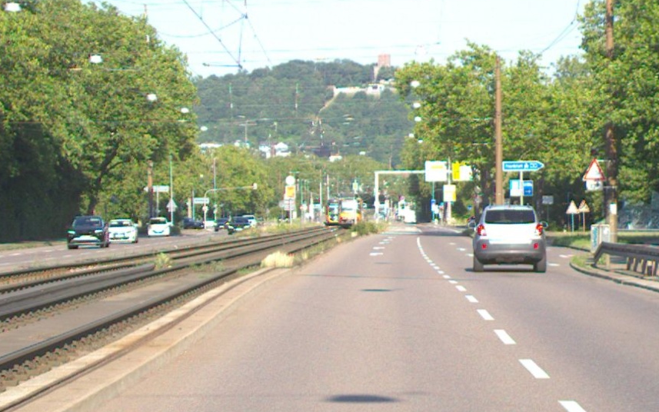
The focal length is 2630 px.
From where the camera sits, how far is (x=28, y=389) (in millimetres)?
18772

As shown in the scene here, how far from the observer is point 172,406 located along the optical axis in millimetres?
19095

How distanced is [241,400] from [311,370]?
3731 millimetres

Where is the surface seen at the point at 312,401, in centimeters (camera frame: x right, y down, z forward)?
(-13, 145, 1965)

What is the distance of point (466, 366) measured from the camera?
23802mm

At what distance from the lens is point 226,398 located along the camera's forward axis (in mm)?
20017

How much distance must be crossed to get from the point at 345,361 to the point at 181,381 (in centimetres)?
329

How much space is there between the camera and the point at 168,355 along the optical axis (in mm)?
23612

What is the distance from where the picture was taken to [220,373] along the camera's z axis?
2290 centimetres

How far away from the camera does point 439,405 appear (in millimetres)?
19221

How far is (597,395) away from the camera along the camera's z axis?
20351 mm

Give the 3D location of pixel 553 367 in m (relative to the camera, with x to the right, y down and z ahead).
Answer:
(2.02, 1.45, 23.71)

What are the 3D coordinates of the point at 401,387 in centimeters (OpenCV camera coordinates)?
(57, 144, 2115)

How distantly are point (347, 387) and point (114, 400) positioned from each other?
2.64m

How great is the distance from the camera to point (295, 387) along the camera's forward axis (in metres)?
21.2

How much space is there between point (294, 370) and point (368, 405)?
430 cm
